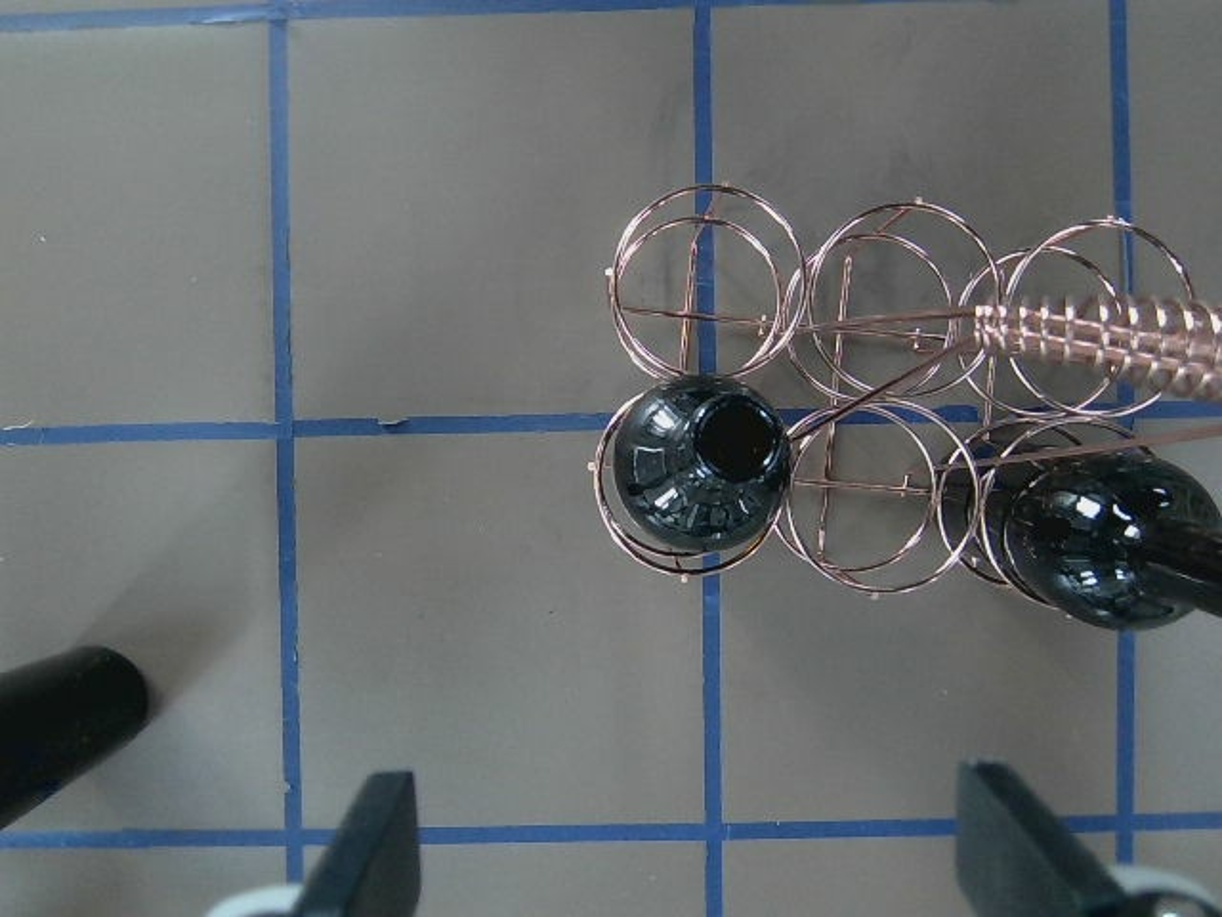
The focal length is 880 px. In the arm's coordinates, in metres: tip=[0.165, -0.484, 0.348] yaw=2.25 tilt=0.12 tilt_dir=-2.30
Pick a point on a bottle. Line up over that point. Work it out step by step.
Bottle: pixel (701, 444)
Where the gripper would land: (651, 577)
Error right in the image ≈ 0.012 m
Error up in the image ≈ 0.065 m
Image right, in the arm's axes = (cos(yaw), sin(yaw)) = (cos(2.25), sin(2.25)) = (-0.628, 0.778)
Image up, in the arm's axes = (-sin(yaw), cos(yaw)) = (-0.778, -0.628)
Move = error right × image right + error up × image up = 0.012 × (-0.628, 0.778) + 0.065 × (-0.778, -0.628) = (-0.058, -0.031) m
New position = tip + move = (0.165, -0.484) + (-0.058, -0.031) = (0.107, -0.515) m
Length of the move = √((-0.058)² + (-0.031)²) = 0.066 m
Already lined up (within 0.02 m)? 0.066 ≥ 0.02, so no
